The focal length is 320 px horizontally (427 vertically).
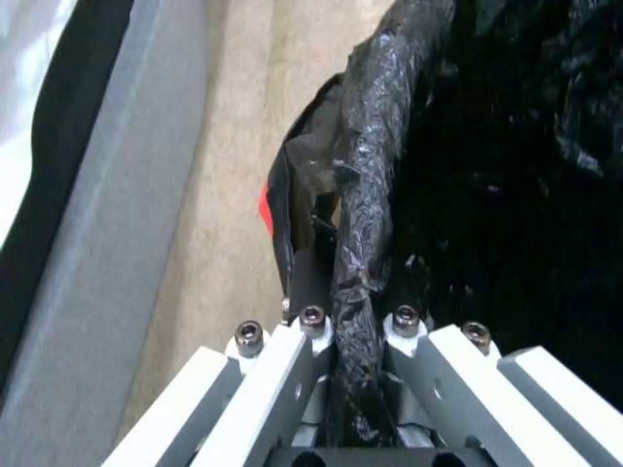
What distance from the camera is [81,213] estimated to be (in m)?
0.36

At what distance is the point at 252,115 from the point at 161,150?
7.52 inches

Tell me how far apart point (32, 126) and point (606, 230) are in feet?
1.44

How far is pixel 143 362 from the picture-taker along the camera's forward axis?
1.594 feet

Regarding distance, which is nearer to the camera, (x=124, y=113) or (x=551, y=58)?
(x=551, y=58)

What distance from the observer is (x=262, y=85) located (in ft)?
2.16

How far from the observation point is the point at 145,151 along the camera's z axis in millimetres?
468

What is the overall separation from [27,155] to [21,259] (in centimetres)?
7.7

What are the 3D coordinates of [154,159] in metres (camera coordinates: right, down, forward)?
(-0.246, -0.092, 0.490)

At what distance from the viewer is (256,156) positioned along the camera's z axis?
594 mm

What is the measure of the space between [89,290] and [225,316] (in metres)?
0.18

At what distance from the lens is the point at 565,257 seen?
0.668 ft

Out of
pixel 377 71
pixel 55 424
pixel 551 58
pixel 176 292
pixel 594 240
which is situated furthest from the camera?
pixel 176 292

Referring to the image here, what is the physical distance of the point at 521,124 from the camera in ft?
0.62

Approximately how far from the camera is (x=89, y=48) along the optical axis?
37.6 centimetres

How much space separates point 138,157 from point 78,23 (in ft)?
0.45

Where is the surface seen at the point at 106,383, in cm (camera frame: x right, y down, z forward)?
(-27.3, 14.4, 41.5)

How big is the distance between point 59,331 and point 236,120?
1.343 feet

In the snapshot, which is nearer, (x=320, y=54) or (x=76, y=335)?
(x=76, y=335)

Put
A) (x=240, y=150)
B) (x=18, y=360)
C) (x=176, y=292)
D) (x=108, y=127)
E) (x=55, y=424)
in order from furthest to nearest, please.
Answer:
(x=240, y=150)
(x=176, y=292)
(x=108, y=127)
(x=55, y=424)
(x=18, y=360)

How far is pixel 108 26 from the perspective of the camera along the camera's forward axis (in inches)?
16.28

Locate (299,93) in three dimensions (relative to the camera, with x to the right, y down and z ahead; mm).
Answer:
(-27, -217, 632)

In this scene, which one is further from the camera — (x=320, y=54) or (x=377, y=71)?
(x=320, y=54)
